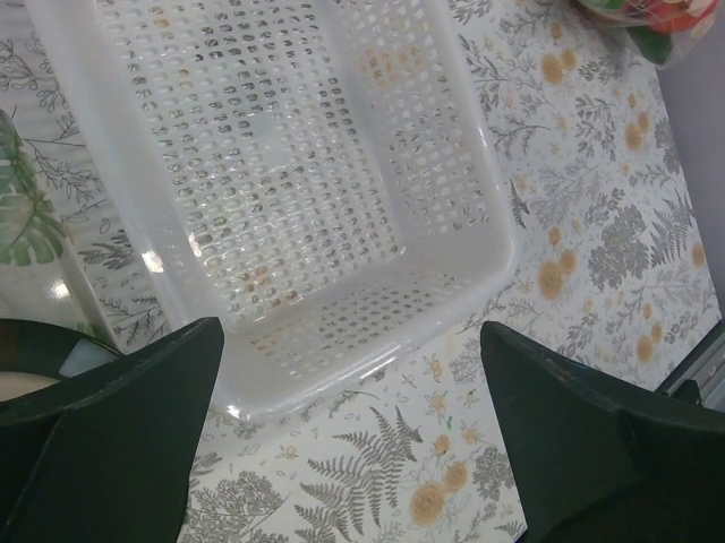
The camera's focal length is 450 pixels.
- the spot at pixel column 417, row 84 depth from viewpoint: 0.36 m
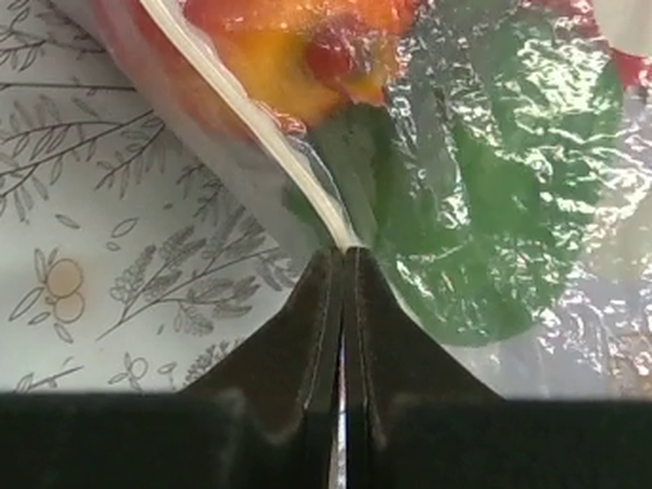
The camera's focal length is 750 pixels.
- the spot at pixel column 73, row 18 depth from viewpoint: 0.18 m
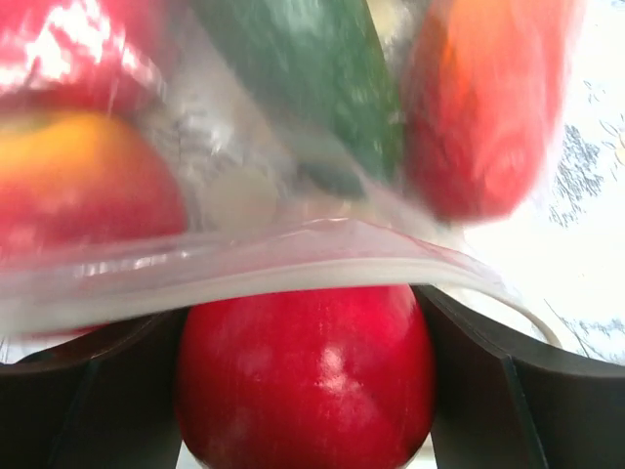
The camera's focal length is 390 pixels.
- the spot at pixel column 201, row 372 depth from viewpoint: 0.09 m
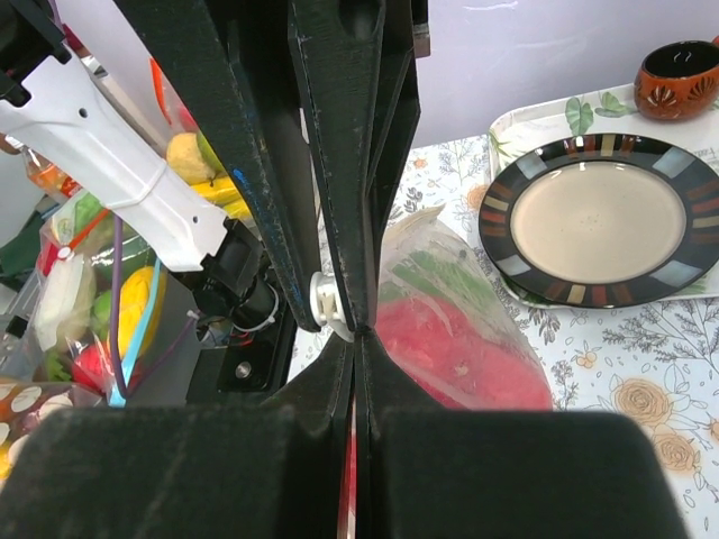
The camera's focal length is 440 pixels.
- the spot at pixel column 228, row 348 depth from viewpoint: 0.53 m
